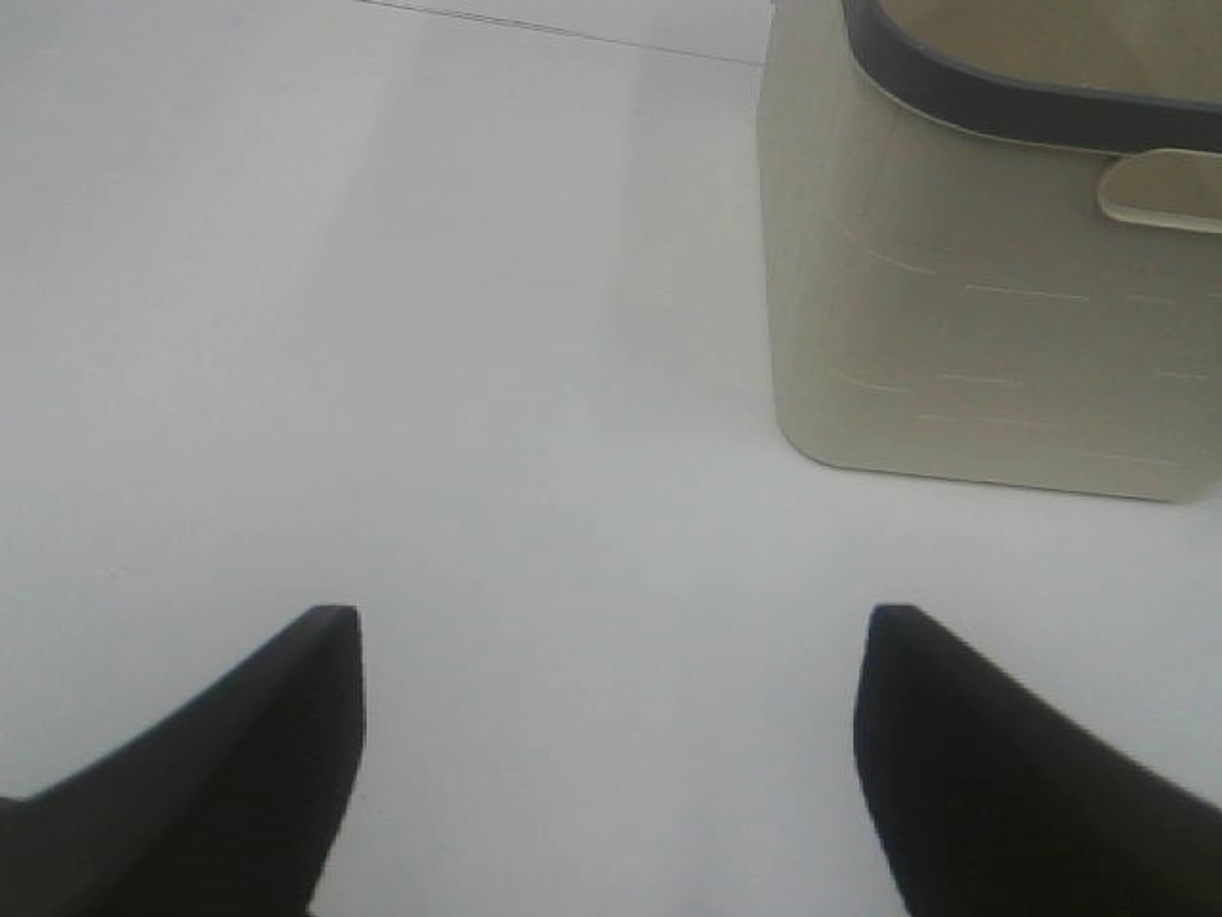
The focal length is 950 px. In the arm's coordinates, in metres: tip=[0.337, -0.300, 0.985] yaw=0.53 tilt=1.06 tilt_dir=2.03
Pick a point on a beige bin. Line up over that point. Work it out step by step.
Beige bin: pixel (955, 306)
Where the gripper would land: below the image
Error right in the image ≈ 0.153 m
Error up in the image ≈ 0.215 m
Image right, in the arm's axes = (cos(yaw), sin(yaw)) = (cos(0.53), sin(0.53)) = (0.863, 0.506)
Image up, in the arm's axes = (-sin(yaw), cos(yaw)) = (-0.506, 0.863)
Move = error right × image right + error up × image up = 0.153 × (0.863, 0.506) + 0.215 × (-0.506, 0.863) = (0.023, 0.263) m
Target = tip + move = (0.337, -0.300) + (0.023, 0.263) = (0.360, -0.037) m
Length of the move = √(0.023² + 0.263²) = 0.264 m
Lined up before moving (within 0.02 m)? 0.264 ≥ 0.02, so no
